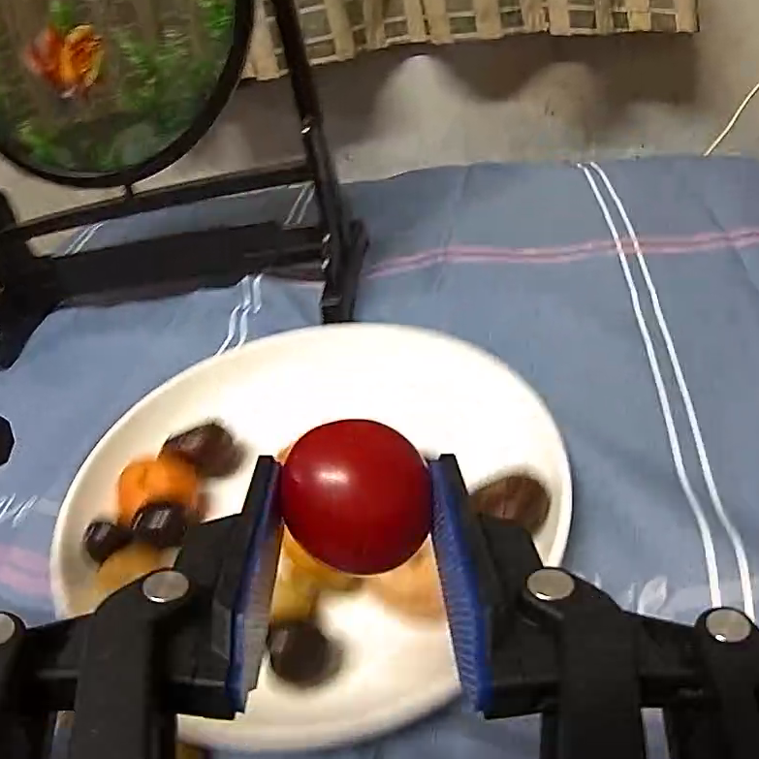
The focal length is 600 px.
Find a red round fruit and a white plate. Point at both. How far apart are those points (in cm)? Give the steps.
Red round fruit: at (355, 483), depth ≈ 10.8 cm
White plate: at (441, 391), depth ≈ 32.6 cm
Gap across the image ≈ 4.6 cm
Depth gap = 32.6 − 10.8 = 21.8 cm
Distance = √(gap across the image² + depth gap²) = √(4.6² + 21.8²) = 22.3 cm
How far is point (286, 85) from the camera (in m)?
1.04
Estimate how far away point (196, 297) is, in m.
0.51
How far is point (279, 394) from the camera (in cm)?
36.1
